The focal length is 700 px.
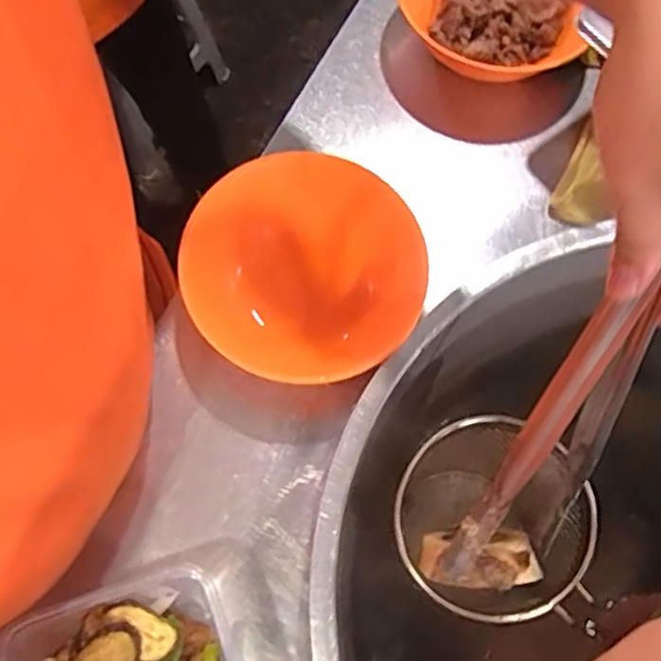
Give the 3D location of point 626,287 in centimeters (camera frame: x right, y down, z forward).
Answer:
(12.6, -1.8, 30.2)

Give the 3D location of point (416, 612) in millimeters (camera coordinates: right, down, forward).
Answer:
(84, 276, 680)

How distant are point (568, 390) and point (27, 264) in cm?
24.6

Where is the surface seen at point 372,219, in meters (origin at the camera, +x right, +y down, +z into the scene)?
(0.028, -0.074, 0.476)

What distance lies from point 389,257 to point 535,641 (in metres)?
0.39

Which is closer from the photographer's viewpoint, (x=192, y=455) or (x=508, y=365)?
(x=192, y=455)

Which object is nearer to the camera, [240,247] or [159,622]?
[159,622]

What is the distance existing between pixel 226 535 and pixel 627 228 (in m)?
0.30

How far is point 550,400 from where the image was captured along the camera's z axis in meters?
0.34

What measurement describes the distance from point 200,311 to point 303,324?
0.08 metres

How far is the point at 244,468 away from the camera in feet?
1.52

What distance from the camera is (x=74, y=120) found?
12.35 inches

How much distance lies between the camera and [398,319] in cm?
48.3

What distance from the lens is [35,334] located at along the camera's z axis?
29.4cm

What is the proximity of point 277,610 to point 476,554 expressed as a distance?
0.14 m

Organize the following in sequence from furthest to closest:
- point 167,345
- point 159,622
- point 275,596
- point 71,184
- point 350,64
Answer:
point 350,64, point 167,345, point 275,596, point 159,622, point 71,184

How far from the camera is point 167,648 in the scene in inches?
15.39

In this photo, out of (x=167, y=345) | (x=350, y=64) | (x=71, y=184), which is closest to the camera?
(x=71, y=184)

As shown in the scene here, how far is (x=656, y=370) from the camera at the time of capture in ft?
2.23

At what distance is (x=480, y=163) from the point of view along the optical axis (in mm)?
549

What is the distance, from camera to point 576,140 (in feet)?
1.78

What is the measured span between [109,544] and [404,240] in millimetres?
275

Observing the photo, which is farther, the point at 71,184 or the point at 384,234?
the point at 384,234
